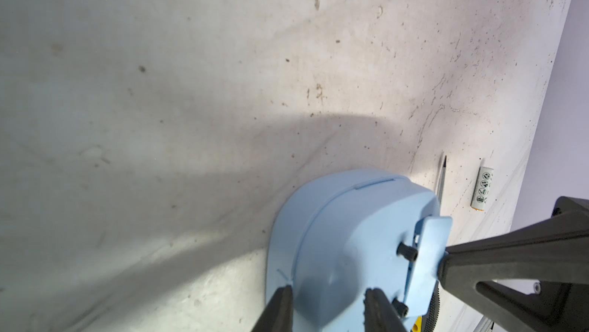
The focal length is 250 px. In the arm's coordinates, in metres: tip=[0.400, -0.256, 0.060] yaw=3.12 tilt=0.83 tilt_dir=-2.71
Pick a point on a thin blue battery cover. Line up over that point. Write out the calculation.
Thin blue battery cover: at (428, 257)
Going straight down, the gripper lands at: (332, 302)
Offset right in the image ~ 0.059 m
Offset up in the image ~ -0.001 m
Image right, in the arm's axes = (cos(yaw), sin(yaw)) = (cos(3.12), sin(3.12)) = (-1.000, 0.022)
Image up, in the arm's axes = (-sin(yaw), cos(yaw)) = (-0.022, -1.000)
Move = offset right * image right + offset up * image up = 0.059 * (-1.000, 0.022) + (-0.001) * (-0.022, -1.000) = (-0.059, 0.002) m
Goal = tip + move = (0.400, -0.256) + (-0.059, 0.002) = (0.341, -0.254) m
Length of the move = sqrt((-0.059)**2 + 0.002**2) = 0.059 m
Lined up to begin with (within 0.02 m)? 0.059 >= 0.02, so no
